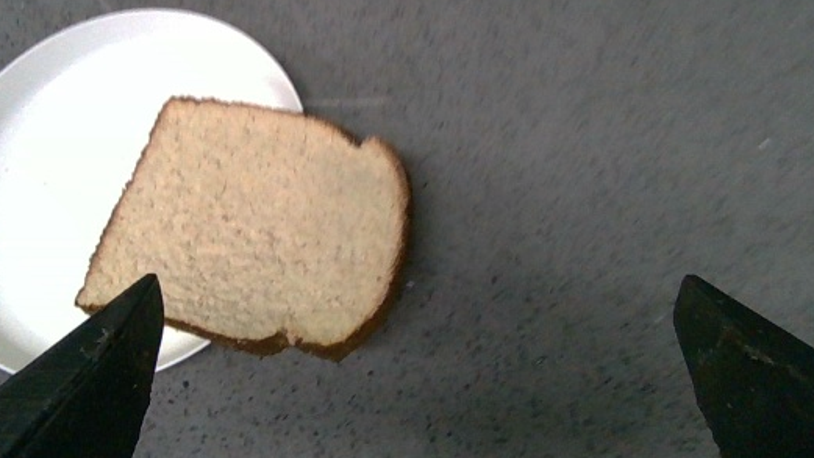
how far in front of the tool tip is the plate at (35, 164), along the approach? Around 19.4 cm.
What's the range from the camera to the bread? Around 26.1 cm.
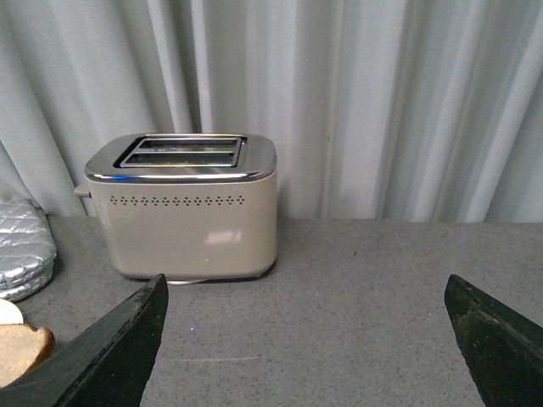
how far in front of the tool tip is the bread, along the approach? Around 15.3 cm.
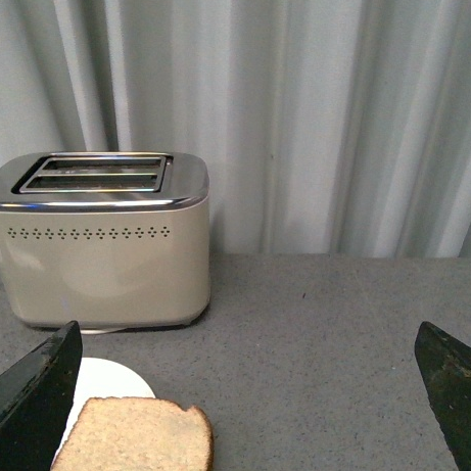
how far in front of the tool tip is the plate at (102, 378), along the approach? Around 22.5 cm.
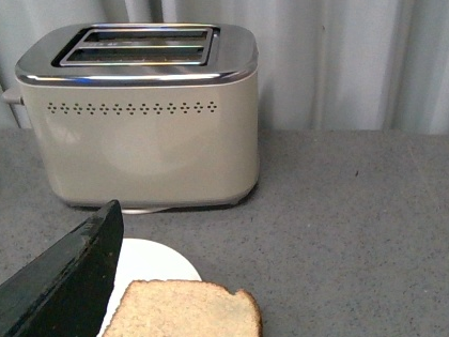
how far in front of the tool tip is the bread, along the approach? Around 14.2 cm.
